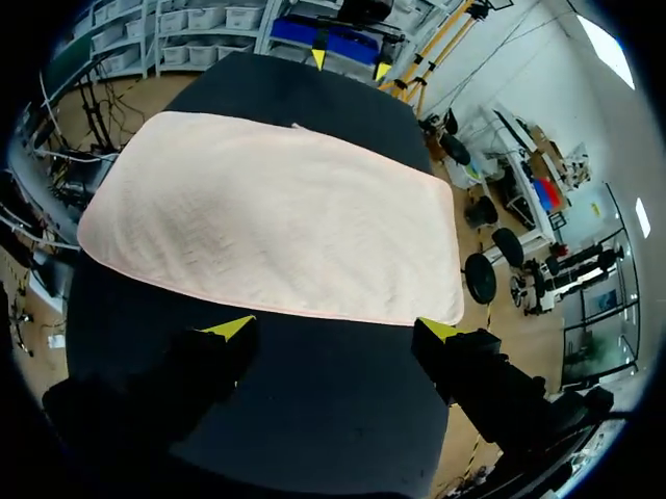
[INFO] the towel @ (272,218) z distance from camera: 0.313 m
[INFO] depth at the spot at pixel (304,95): 0.443 m
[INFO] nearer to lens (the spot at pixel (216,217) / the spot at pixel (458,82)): The spot at pixel (216,217)
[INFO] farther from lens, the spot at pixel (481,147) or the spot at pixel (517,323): The spot at pixel (481,147)
